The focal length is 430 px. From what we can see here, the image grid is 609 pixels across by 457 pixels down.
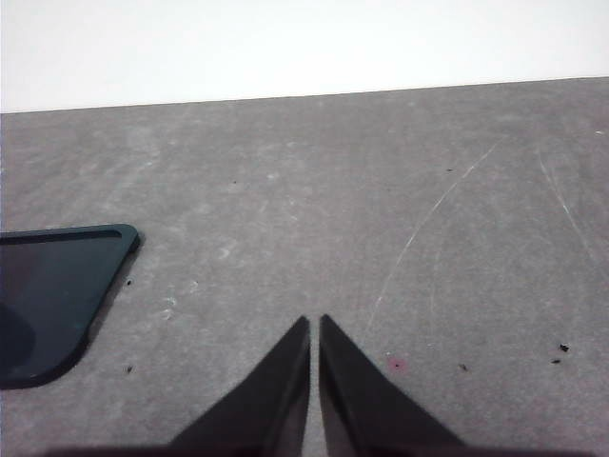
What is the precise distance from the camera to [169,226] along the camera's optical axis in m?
0.386

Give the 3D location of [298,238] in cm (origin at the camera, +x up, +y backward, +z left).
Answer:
(-0.9, -35.8, 1.1)

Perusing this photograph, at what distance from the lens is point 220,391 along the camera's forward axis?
0.241 metres

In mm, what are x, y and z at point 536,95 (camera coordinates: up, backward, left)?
(190, -621, -323)

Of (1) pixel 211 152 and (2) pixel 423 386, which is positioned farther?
(1) pixel 211 152

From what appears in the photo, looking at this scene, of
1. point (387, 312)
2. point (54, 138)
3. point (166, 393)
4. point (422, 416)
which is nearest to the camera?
point (422, 416)

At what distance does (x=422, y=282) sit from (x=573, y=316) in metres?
0.093

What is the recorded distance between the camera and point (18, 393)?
247 mm

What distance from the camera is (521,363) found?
24.5 cm

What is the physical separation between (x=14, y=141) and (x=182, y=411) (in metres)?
0.527

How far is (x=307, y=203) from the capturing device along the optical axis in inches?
15.93

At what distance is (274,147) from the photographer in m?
0.519

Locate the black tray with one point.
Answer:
(57,296)

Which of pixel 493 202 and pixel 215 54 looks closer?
pixel 493 202

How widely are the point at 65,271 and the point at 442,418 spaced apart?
289 millimetres

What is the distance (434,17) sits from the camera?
615 mm

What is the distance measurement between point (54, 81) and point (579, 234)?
2.356 feet

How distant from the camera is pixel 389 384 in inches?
3.34
